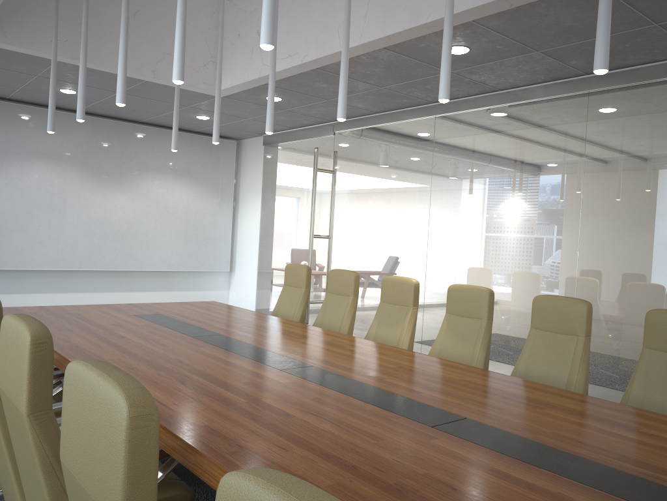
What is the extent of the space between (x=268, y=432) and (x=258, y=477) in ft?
5.64

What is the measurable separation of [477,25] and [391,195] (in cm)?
343

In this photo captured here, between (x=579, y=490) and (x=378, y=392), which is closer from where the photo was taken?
(x=579, y=490)

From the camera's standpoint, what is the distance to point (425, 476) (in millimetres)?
2071

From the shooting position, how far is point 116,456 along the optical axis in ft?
3.72

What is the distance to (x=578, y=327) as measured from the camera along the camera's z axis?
3999mm

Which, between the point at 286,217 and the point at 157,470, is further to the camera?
the point at 286,217

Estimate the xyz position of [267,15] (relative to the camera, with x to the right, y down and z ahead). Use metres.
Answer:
(-0.32, -1.12, 2.77)

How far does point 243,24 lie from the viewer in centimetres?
685

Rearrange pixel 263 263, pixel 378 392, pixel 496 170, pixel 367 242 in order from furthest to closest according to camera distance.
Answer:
1. pixel 263 263
2. pixel 367 242
3. pixel 496 170
4. pixel 378 392

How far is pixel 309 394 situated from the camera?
3.06 meters

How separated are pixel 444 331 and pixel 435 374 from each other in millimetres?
1176

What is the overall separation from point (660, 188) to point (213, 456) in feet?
15.9

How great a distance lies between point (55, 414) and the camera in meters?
3.94

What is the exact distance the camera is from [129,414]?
1.12 m

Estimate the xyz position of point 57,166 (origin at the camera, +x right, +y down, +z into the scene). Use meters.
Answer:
(-4.29, -1.30, 8.98)

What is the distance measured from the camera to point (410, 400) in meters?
3.06

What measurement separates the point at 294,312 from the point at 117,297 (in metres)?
4.78

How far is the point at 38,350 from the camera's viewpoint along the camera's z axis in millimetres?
1749

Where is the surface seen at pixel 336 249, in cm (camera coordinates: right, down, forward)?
(4, -1, 878)

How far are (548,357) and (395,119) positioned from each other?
457 cm

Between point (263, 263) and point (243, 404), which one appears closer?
point (243, 404)

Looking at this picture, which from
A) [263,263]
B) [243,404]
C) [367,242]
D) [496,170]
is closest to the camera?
[243,404]
